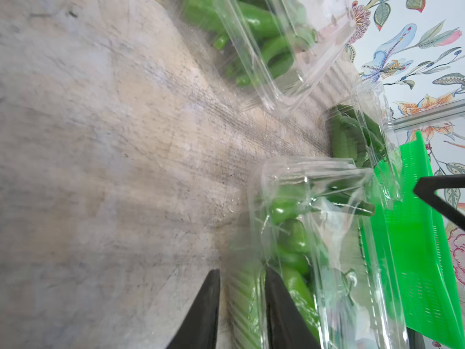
Prompt: Work out how far left or right the green basket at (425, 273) is from the claw. Measure in millimeters. A rough figure will do. Say it as you would aloud.
Response: Two hundred forty-four millimetres right.

Prompt: How far forward along the gripper's axis does the green basket sit relative to the gripper's fingertips? Measure in millimeters. A rough figure will do. Say it as you would aloud.
Response: One hundred thirteen millimetres.

